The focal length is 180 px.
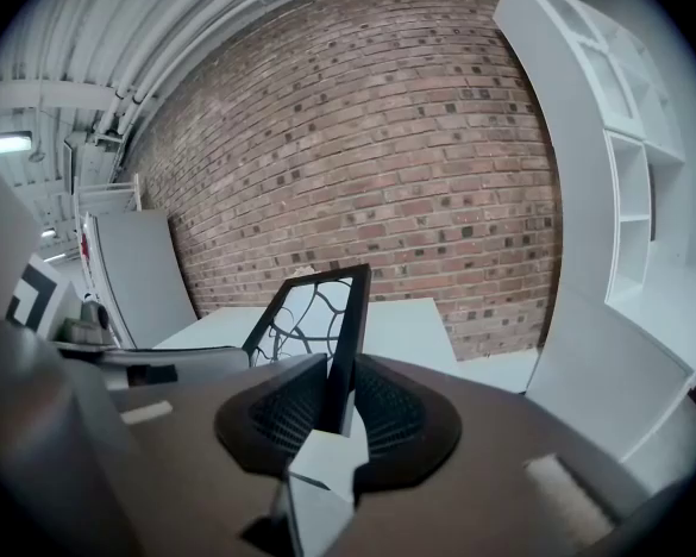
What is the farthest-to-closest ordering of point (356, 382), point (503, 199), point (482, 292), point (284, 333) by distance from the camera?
point (482, 292), point (503, 199), point (284, 333), point (356, 382)

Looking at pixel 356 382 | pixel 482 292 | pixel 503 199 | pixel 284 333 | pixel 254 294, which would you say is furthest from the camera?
pixel 254 294

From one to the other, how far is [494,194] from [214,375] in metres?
0.82

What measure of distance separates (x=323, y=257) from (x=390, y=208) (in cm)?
33.4

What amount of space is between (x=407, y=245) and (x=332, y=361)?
1.973 ft

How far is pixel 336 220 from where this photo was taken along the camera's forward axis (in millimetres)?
679

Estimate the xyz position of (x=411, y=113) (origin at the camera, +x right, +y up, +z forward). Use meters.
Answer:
(0.231, 0.582, 0.477)

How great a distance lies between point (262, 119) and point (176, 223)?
3.138 ft

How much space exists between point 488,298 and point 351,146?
797 millimetres

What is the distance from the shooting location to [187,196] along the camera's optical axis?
0.84 meters

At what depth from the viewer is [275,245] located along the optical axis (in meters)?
0.78

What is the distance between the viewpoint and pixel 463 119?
43.9 centimetres

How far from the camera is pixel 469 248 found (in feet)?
1.94

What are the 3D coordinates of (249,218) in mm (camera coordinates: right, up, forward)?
(-477, 287, 771)

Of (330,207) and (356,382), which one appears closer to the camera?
(356,382)

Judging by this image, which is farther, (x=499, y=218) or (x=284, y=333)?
(x=499, y=218)

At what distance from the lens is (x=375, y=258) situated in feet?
2.27

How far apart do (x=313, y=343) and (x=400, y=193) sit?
61.4cm

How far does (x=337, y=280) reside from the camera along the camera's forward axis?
0.558 ft

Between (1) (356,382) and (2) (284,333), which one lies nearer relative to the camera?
(1) (356,382)

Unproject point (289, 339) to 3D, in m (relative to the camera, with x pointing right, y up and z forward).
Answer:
(-0.048, -0.052, 0.143)

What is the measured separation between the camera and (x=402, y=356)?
0.41 m

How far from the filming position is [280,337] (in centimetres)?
14.6
